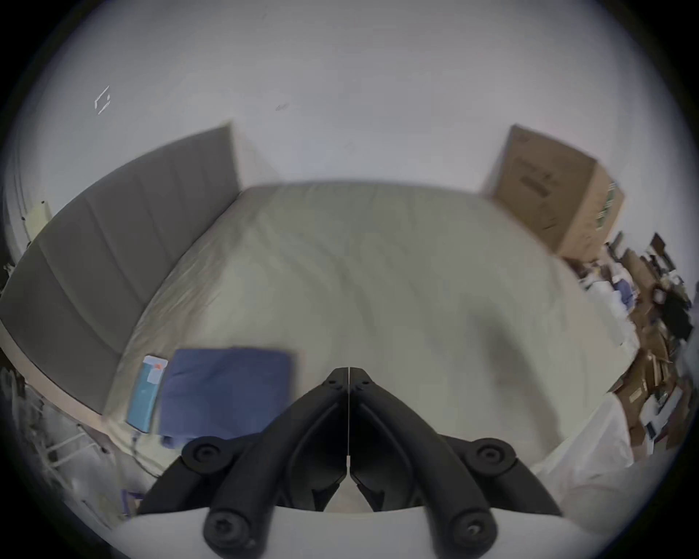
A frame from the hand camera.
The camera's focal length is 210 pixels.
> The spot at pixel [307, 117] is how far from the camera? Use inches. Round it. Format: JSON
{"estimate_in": 30}
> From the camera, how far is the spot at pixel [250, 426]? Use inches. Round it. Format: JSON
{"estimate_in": 9}
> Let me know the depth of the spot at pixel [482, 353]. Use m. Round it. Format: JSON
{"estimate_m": 0.34}
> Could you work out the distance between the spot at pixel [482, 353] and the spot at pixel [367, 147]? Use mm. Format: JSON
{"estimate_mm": 991}
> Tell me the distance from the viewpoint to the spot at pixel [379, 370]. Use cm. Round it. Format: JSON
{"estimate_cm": 32}
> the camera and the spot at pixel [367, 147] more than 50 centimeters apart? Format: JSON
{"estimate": true}
